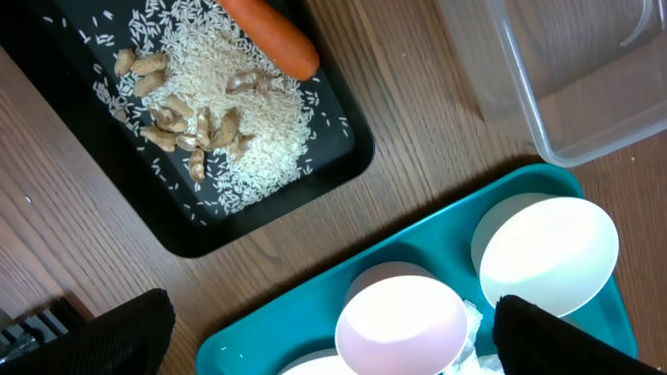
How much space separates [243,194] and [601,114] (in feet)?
1.069

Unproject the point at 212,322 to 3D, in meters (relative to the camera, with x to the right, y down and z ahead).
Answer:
(-0.125, 0.136, 0.343)

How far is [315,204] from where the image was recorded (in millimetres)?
309

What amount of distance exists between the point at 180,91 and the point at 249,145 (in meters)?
0.067

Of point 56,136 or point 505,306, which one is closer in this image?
point 505,306

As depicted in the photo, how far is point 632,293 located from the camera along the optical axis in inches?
14.32

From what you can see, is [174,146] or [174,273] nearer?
[174,146]

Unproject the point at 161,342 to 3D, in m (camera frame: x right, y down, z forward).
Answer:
(-0.046, 0.041, 0.090)

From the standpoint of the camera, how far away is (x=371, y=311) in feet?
1.123

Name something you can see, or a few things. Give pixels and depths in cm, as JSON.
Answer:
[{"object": "black tray", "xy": [344, 146], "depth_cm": 29.0}]

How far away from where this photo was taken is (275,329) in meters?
0.347

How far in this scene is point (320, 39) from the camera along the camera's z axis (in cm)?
24.4

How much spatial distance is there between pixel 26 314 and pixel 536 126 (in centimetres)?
46.6

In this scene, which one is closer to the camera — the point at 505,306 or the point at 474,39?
the point at 505,306

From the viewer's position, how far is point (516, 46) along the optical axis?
179 mm

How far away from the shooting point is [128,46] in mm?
254

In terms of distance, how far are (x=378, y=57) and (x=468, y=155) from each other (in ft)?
0.386

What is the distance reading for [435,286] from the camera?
30.0 cm
